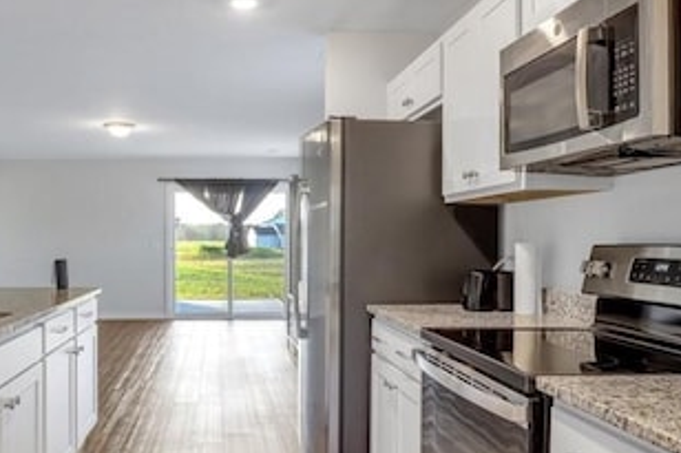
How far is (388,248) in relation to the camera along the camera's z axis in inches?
122

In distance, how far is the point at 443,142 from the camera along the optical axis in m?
3.06

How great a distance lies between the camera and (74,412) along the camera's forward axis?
10.5ft

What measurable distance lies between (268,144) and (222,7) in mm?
5237

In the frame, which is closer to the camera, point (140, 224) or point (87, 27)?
point (87, 27)

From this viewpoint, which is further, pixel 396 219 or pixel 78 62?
pixel 78 62

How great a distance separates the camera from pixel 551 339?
2.17m

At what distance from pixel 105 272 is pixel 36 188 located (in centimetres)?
163

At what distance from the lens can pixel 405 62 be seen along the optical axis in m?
3.99

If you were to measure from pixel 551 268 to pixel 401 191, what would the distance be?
696 millimetres

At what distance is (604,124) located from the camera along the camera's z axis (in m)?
1.75

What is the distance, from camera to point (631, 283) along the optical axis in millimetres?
2230

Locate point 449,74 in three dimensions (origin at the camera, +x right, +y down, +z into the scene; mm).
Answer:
(436, -641, 2901)

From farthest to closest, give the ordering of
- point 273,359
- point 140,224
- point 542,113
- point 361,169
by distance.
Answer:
point 140,224, point 273,359, point 361,169, point 542,113

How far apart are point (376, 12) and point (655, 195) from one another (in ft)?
5.95

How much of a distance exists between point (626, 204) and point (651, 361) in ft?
2.35

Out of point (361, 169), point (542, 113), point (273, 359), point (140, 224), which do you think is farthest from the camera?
point (140, 224)

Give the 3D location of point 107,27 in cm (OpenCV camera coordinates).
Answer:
(-129, -110, 351)

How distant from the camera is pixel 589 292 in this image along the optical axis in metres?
2.43

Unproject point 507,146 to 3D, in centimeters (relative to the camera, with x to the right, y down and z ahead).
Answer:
(53, -26, 232)

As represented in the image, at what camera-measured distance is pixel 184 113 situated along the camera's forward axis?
6.15 meters

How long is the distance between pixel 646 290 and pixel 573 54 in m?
0.75

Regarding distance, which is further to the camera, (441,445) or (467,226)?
(467,226)
